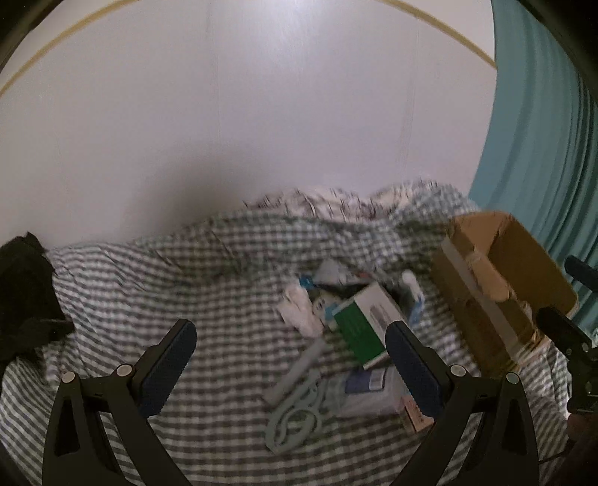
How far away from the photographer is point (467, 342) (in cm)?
25.5

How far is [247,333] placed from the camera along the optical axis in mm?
295

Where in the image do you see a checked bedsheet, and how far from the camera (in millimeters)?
(150,284), 301 millimeters

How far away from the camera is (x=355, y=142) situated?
1.194ft

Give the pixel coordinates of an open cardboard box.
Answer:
[501, 284]

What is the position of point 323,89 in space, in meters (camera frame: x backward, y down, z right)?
(-0.284, -0.250, 0.045)

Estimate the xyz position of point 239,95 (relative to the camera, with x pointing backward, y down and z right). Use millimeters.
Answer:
(-256, -215, -75)

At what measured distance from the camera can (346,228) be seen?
1.336ft

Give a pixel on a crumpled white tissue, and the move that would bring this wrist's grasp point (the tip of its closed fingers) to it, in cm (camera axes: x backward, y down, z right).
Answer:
[299, 310], offset (-16.8, 4.1, 0.7)

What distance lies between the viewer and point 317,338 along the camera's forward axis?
0.28m

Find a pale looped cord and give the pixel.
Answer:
(295, 419)

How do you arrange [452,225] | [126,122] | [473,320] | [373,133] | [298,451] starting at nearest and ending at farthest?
[298,451]
[126,122]
[473,320]
[452,225]
[373,133]

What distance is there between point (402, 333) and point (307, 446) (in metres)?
0.20

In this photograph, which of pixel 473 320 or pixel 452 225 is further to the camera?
pixel 452 225

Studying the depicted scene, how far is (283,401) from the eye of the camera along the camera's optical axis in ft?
0.74

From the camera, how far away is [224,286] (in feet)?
1.14

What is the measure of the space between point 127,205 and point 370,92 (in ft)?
1.43

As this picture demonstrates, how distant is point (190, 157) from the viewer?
287mm

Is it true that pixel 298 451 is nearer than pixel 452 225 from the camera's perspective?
Yes

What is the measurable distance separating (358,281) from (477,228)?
251 millimetres

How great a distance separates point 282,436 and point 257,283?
228mm
